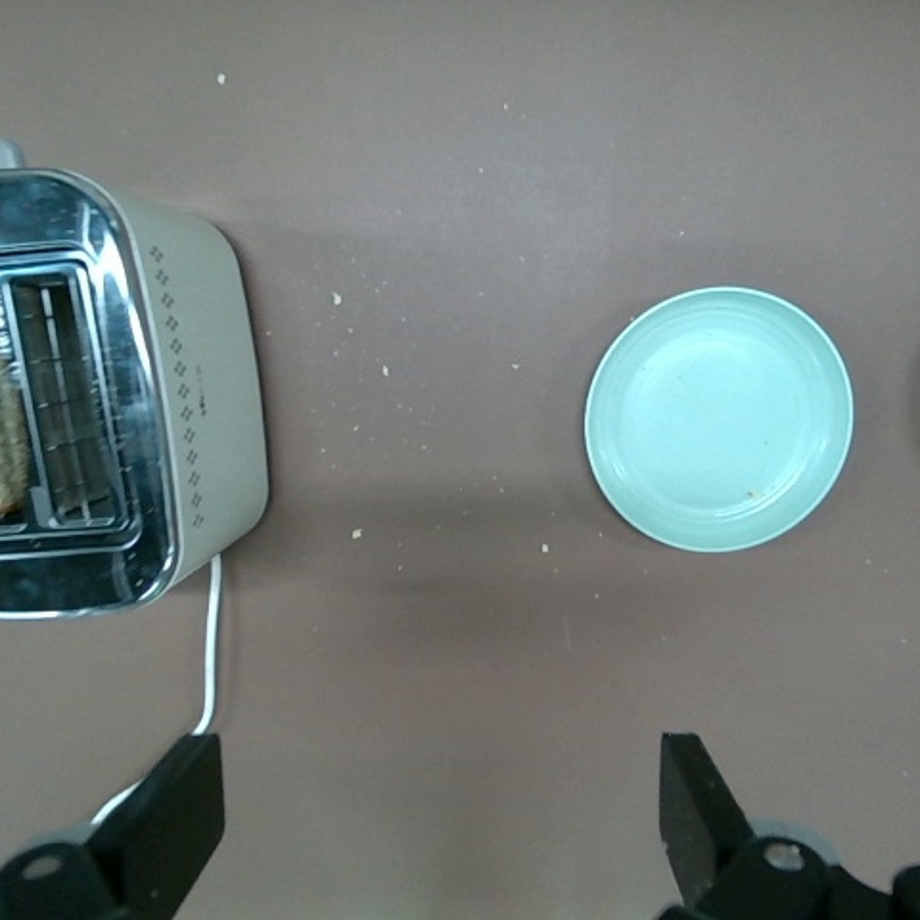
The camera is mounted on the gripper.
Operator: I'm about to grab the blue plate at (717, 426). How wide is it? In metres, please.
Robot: 0.198 meters
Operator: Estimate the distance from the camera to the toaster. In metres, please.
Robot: 0.393 meters
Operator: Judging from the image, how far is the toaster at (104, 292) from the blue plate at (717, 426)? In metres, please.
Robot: 0.423 meters
